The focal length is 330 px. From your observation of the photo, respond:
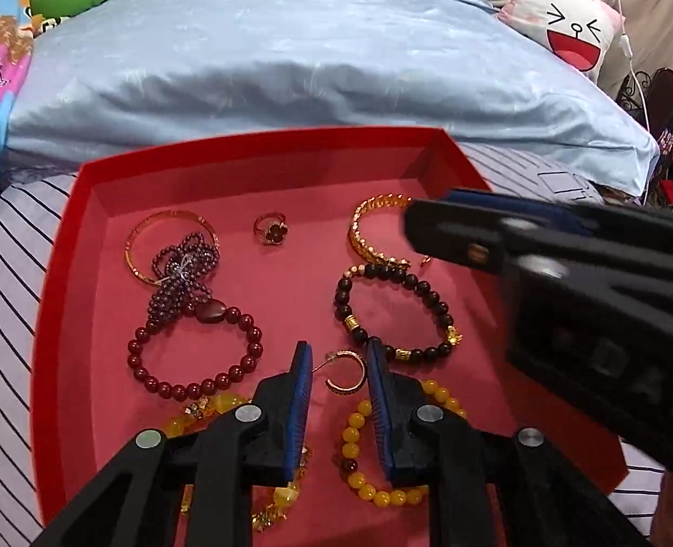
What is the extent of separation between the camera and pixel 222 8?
36.9 cm

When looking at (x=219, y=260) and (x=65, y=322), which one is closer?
(x=65, y=322)

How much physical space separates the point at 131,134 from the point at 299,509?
34.2 cm

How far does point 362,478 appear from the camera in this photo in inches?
4.97

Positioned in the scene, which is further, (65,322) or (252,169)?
(252,169)

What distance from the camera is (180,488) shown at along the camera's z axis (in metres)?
0.062

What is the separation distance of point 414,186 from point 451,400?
0.508 ft

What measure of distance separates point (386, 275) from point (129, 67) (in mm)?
319

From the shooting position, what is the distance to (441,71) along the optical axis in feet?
1.037

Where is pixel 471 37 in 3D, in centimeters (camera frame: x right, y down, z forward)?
(25.2, -43.7, 46.7)

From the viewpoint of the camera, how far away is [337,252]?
0.197 metres

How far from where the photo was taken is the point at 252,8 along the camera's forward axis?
0.371 m

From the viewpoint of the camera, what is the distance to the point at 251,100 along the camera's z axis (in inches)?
11.27

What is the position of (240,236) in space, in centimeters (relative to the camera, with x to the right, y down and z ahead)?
(-5.7, -2.2, 19.3)

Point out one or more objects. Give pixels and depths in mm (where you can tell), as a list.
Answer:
- dark red bead bracelet [194, 351]
- thin gold bangle [164, 242]
- black bead bracelet [393, 310]
- red tray [65, 248]: 129 mm
- purple bead strand [182, 272]
- ring [273, 230]

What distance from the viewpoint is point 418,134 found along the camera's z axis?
206 millimetres

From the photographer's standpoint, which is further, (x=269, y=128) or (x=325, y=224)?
(x=269, y=128)
